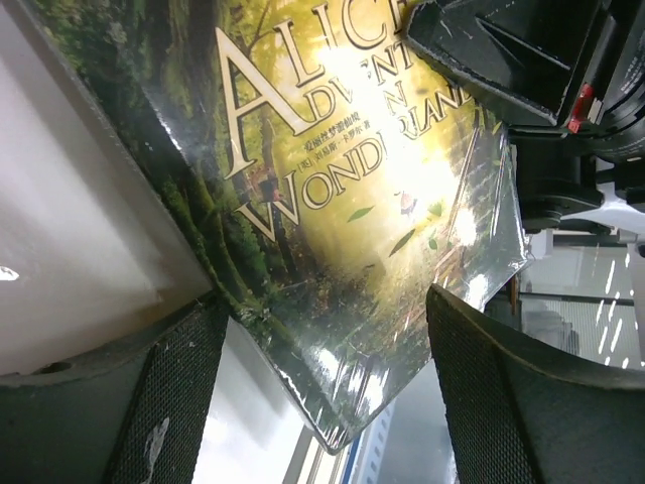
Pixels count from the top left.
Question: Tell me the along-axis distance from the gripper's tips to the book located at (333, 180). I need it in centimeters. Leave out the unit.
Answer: 2.1

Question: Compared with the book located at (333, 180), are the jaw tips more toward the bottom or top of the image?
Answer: Bottom.

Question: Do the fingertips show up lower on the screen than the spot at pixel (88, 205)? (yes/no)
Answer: Yes.

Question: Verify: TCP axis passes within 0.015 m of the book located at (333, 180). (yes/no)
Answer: No.

